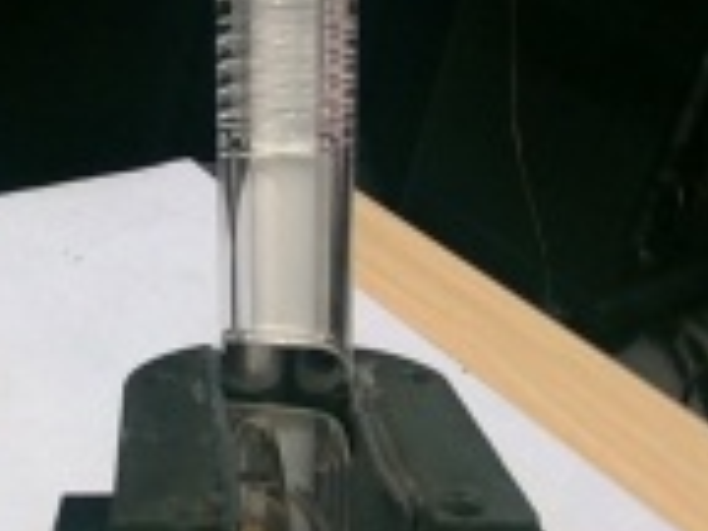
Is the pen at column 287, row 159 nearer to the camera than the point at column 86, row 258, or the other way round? pen at column 287, row 159
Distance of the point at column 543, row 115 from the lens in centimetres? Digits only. 153.7
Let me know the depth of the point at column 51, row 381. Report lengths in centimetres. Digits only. 38.1
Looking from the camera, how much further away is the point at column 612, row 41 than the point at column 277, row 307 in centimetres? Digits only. 137.9
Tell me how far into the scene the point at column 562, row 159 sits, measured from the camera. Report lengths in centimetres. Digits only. 154.7
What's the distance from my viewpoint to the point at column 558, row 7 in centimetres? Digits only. 146.8
